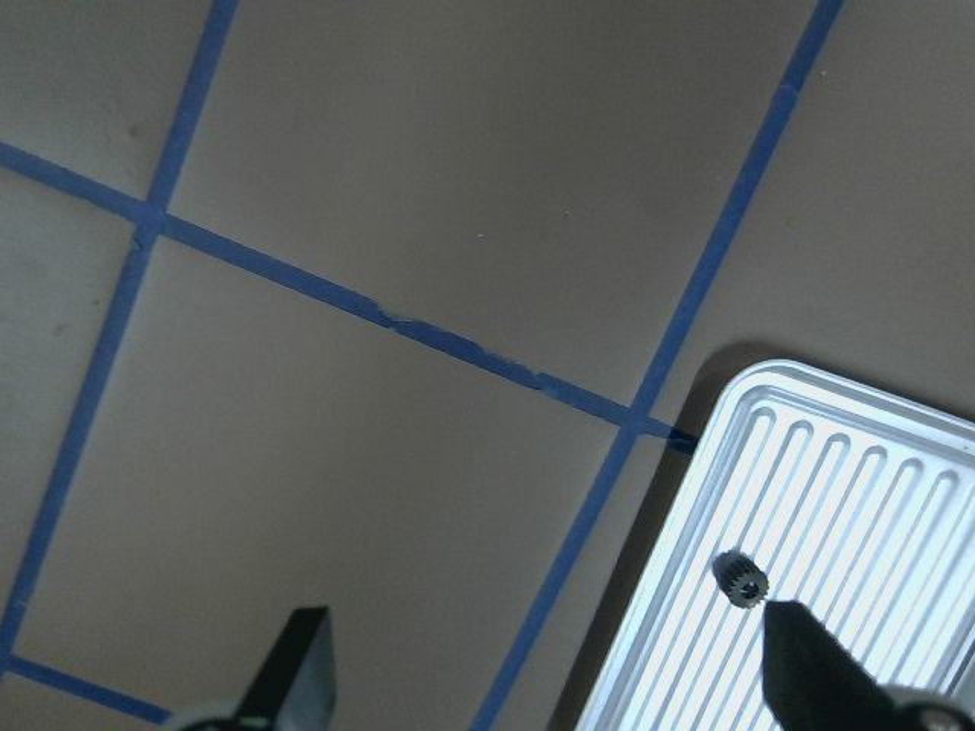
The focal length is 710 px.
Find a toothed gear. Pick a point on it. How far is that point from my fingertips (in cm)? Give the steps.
Where the fingertips would meet: at (542, 620), depth: about 16.0 cm
Toothed gear: at (744, 579), depth: about 34.7 cm
Forward = object depth - fingertip depth = 34.7 - 16.0 = 18.7 cm
Right of the fingertips: about 11.2 cm
Down from the fingertips: about 4.7 cm
Distance = sqrt(forward^2 + right^2 + down^2) = sqrt(18.7^2 + 11.2^2 + 4.7^2) = 22.3 cm
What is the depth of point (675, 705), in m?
0.372
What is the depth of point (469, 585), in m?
0.356
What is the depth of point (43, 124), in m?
0.306
